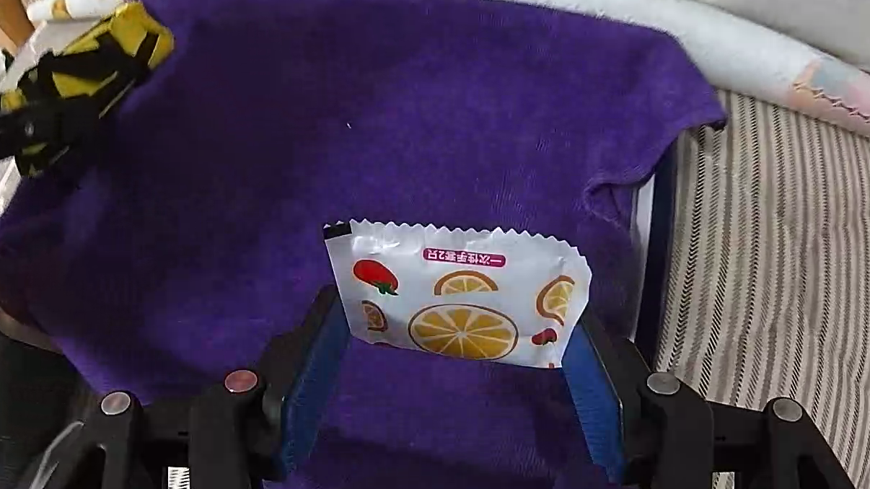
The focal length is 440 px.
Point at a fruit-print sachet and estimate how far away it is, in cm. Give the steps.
Pixel: (459, 292)
Endpoints: (335, 279), (587, 305)
Size in pixels = sqrt((587 - 335)**2 + (305 - 279)**2) = 253 px
Actual size ~ 6.2 cm
Depth = focal length * actual size / size in pixels = 440 * 6.2 / 253 = 10.8 cm
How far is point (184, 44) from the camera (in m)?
0.231
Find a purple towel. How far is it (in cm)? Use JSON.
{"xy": [335, 140], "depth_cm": 19.8}
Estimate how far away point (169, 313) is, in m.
0.162
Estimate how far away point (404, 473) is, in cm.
12.6
